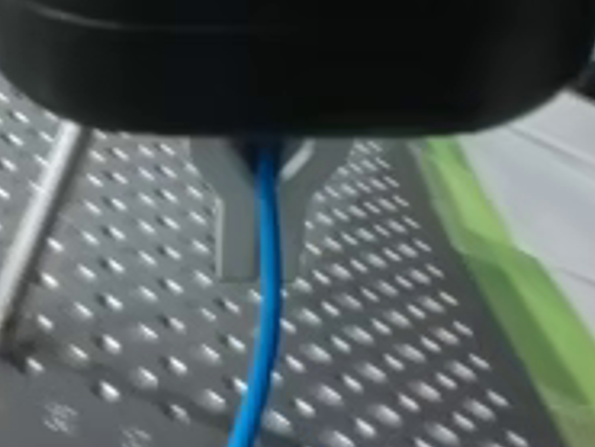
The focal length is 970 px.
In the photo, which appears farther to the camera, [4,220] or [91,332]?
[4,220]

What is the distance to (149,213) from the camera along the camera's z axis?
0.342 m

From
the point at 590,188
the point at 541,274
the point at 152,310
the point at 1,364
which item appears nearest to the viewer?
the point at 1,364

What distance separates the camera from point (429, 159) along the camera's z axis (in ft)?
1.782

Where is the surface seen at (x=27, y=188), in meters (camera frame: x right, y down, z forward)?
(-0.090, -0.012, 0.318)

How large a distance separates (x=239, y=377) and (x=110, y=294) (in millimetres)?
46

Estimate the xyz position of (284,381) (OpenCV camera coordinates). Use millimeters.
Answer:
(-4, 47, 294)

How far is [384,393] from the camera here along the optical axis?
1.032 ft

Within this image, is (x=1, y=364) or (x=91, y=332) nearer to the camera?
(x=1, y=364)

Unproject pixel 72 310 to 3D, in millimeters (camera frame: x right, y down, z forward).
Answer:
(-64, 25, 275)

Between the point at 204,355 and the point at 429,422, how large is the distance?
76 mm

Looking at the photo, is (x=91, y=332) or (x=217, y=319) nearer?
(x=91, y=332)

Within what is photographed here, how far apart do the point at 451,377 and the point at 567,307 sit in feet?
0.415

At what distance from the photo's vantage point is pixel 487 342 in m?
0.380

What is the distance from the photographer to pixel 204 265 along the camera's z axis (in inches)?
12.94

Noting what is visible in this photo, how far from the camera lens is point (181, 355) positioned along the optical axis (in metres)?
0.279

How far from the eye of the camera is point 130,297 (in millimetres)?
292

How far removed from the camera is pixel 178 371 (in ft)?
0.902

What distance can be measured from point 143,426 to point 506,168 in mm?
406

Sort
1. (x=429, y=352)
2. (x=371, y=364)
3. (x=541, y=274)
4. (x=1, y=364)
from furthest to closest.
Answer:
(x=541, y=274) > (x=429, y=352) > (x=371, y=364) > (x=1, y=364)

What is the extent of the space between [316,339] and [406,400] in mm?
34

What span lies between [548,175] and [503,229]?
0.540 ft

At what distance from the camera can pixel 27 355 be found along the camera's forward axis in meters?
0.246
